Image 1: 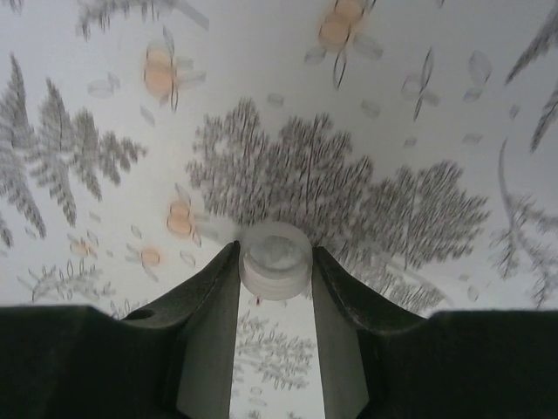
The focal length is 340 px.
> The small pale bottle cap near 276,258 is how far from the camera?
14.4 centimeters
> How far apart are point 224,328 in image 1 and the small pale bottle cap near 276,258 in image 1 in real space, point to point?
4.6 centimeters
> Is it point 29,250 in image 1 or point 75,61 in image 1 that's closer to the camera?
Point 75,61 in image 1
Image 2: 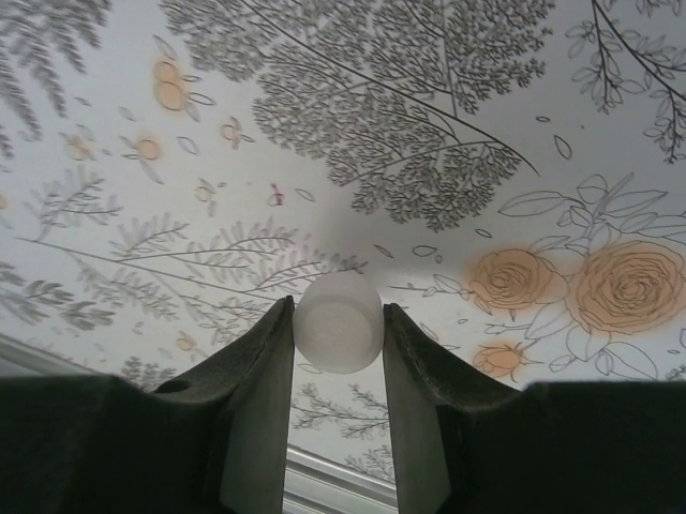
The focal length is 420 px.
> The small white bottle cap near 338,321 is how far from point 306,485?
15.6 centimeters
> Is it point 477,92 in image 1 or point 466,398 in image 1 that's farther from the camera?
Point 477,92 in image 1
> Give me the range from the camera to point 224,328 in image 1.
10.2 centimeters
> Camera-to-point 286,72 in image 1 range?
11.4 centimeters
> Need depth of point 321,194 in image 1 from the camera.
13.6 centimeters
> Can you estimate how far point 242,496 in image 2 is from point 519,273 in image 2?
12.1 centimeters
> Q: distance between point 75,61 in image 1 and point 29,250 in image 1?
9.6 centimeters
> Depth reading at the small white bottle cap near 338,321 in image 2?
13.6 centimeters
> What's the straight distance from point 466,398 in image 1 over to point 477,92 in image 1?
10.9 centimeters
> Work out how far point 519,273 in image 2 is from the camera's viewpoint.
15.5 centimeters
